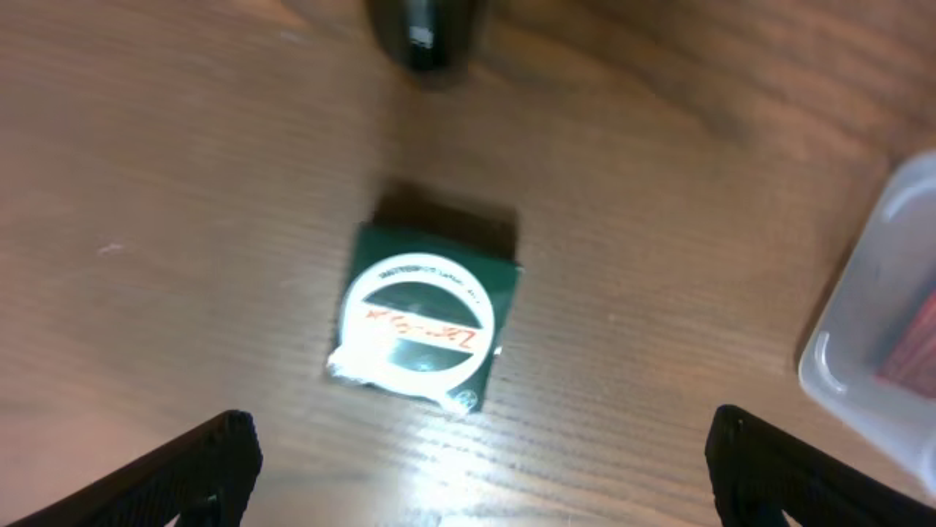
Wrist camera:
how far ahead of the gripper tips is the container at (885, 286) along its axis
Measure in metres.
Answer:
Around 0.110 metres forward.
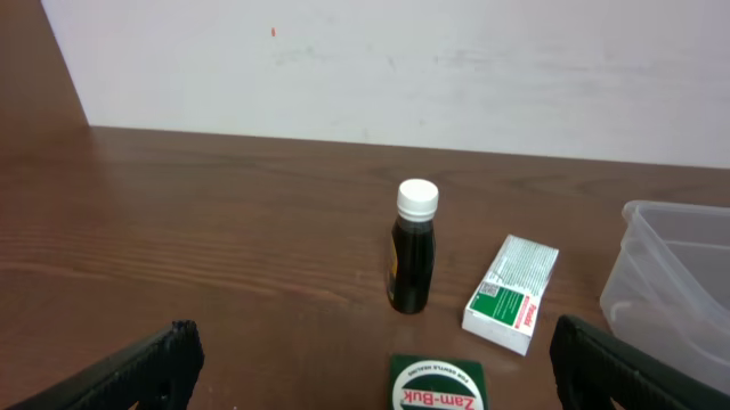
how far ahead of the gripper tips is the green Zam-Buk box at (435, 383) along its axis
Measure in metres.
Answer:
Around 0.091 metres forward.
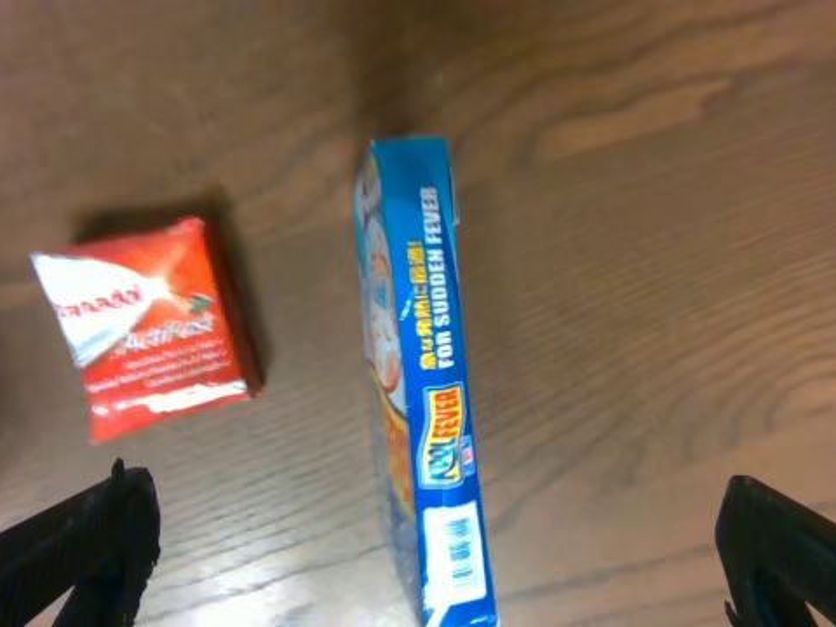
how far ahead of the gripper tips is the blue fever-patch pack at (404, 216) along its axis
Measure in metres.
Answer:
Around 0.105 metres forward.
